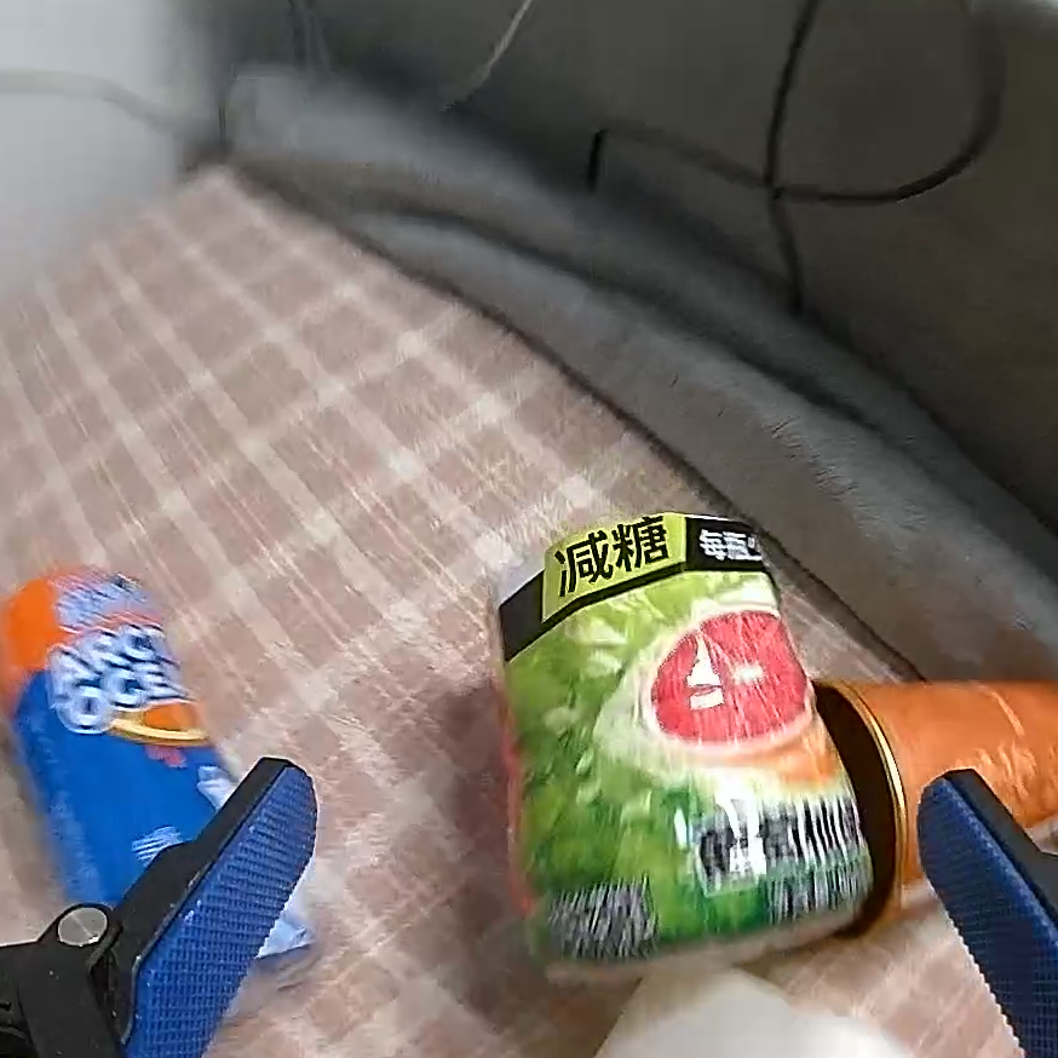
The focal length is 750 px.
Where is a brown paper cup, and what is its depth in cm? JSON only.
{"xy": [1027, 739], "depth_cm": 17.0}
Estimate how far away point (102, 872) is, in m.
0.126
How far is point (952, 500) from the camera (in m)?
0.210
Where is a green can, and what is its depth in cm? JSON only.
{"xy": [683, 804], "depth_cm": 13.3}
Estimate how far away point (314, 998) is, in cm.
17.1
